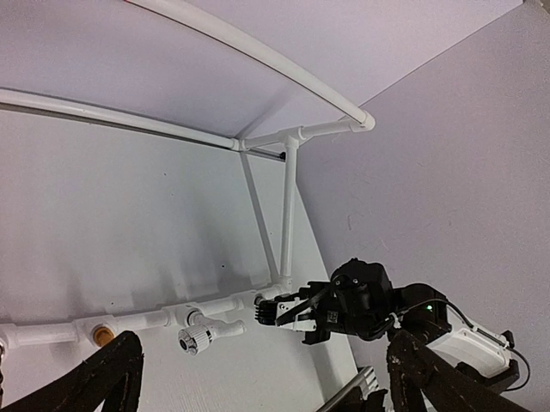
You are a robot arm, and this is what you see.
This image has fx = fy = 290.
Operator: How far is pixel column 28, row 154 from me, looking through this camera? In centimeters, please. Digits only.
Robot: 37.6
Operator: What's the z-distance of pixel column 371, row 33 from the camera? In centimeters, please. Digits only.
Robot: 55.4
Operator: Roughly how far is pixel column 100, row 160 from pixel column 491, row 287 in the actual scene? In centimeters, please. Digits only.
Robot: 92.2
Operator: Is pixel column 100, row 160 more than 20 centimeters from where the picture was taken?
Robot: yes
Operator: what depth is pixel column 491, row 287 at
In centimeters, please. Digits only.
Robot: 56.5
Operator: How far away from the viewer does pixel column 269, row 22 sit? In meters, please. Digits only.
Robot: 0.472
